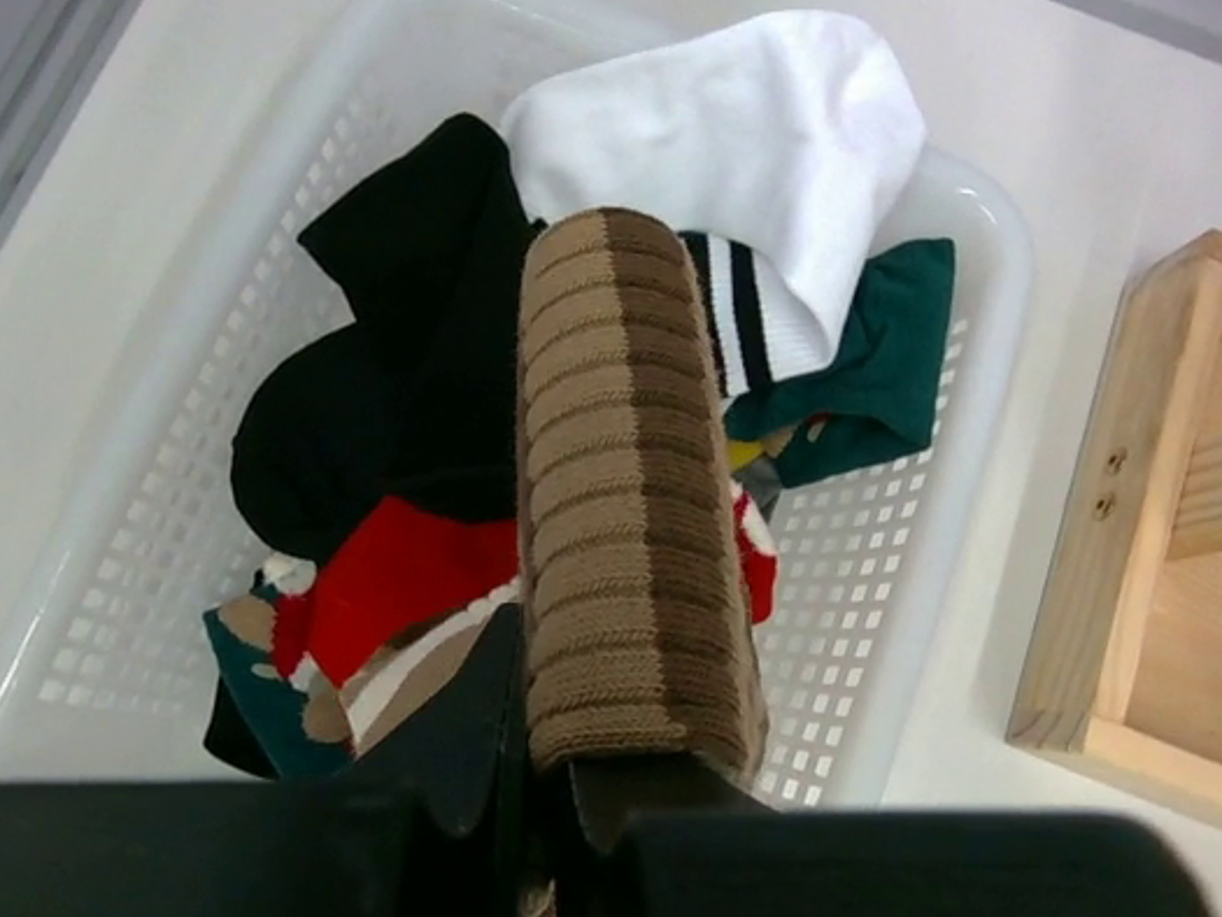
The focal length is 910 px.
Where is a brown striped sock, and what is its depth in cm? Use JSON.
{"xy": [636, 613], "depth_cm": 9.2}
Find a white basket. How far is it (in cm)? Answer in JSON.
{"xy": [96, 690], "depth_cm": 30.3}
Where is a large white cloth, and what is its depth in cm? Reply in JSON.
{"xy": [769, 131], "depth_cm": 32.1}
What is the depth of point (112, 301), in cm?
40.5
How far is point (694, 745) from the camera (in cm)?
8.6
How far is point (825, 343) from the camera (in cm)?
31.9
